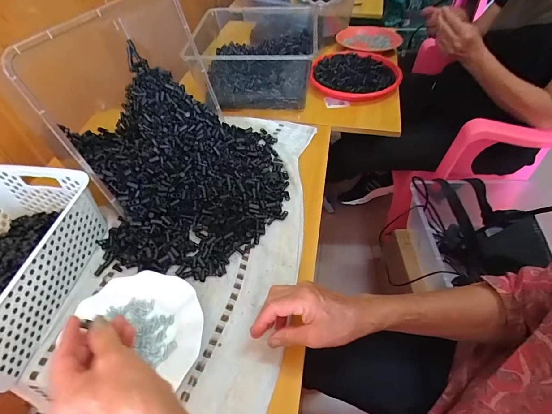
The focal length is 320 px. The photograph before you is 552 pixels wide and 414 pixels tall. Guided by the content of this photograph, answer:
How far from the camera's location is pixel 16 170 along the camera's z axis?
1.671 ft

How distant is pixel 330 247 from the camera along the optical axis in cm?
106.0

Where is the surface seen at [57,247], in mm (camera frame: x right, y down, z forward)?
(-305, 56, 445)

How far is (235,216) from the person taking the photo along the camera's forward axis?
543mm

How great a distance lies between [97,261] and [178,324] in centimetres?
18.6

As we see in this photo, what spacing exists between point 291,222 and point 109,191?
30.1 cm

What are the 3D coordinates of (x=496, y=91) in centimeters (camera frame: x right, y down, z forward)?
(50.6, -26.6, 73.4)

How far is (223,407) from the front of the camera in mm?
382

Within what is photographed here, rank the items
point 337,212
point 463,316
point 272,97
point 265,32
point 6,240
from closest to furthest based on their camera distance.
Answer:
point 463,316 → point 6,240 → point 272,97 → point 265,32 → point 337,212

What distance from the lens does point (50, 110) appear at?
645 mm

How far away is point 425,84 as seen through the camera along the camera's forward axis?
967mm

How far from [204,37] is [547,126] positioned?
901 millimetres

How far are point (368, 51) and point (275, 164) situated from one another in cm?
53.7

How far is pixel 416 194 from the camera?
771mm

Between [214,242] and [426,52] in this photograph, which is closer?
[214,242]

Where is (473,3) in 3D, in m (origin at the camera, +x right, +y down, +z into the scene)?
(0.997, -1.029, 1.615)

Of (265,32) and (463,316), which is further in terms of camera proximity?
(265,32)

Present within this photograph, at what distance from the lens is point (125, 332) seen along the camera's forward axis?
0.332m

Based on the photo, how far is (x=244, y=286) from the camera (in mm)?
486

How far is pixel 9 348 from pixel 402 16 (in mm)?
1901

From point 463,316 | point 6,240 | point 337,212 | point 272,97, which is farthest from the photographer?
point 337,212

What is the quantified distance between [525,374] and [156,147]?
601mm

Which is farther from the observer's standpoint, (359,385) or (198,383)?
(359,385)
